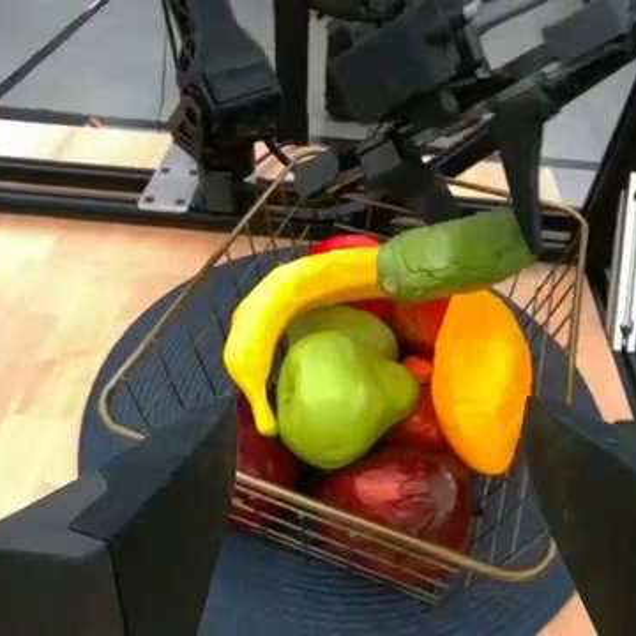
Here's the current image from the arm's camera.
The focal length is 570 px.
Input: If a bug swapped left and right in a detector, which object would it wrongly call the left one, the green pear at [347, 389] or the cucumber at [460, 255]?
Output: the cucumber
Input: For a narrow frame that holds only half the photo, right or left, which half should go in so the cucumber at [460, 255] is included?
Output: right
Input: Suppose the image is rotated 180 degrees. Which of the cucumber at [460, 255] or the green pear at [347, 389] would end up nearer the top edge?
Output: the green pear
